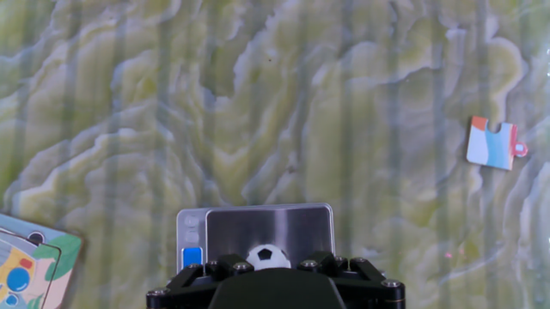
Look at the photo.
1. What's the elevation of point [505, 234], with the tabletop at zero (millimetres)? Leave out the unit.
0
